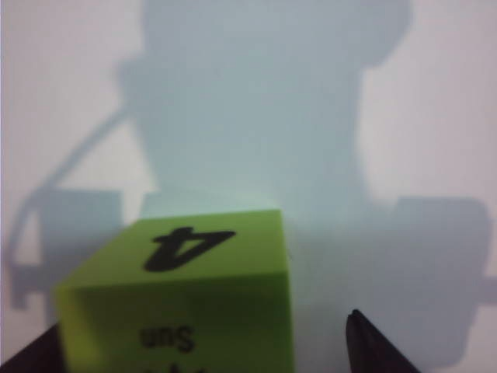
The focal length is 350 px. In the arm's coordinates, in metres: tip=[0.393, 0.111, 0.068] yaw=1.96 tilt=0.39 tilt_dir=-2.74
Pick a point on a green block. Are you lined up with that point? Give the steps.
Green block: at (185, 294)
Going straight down, the gripper lands at: (219, 322)
Error right in the picture ≈ -0.004 m
Error up in the picture ≈ 0.019 m
Picture right, in the arm's axes = (cos(yaw), sin(yaw)) = (cos(1.96), sin(1.96)) = (-0.379, 0.925)
Picture up, in the arm's axes = (-sin(yaw), cos(yaw)) = (-0.925, -0.379)
Move = error right × picture right + error up × picture up = -0.004 × (-0.379, 0.925) + 0.019 × (-0.925, -0.379) = (-0.016, -0.011) m
New position = tip + move = (0.393, 0.111) + (-0.016, -0.011) = (0.377, 0.100) m
Distance to move = √((-0.016)² + (-0.011)²) = 0.019 m
Lined up (within 0.02 m)? 0.019 < 0.02, so yes
